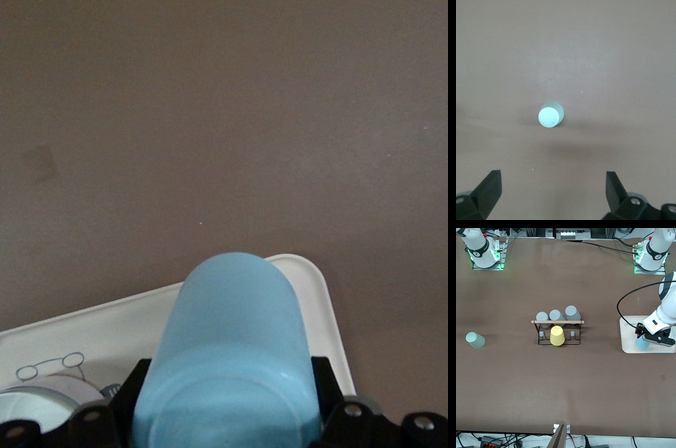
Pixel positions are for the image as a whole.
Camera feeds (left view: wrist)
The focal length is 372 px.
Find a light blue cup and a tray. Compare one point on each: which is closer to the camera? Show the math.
Light blue cup: at (228, 363), depth: about 12.0 cm
Tray: at (94, 330), depth: about 31.4 cm
Depths: 12.0 < 31.4
Closer to the camera: light blue cup
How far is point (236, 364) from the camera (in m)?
0.120
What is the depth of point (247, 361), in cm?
12.1
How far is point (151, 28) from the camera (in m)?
0.311
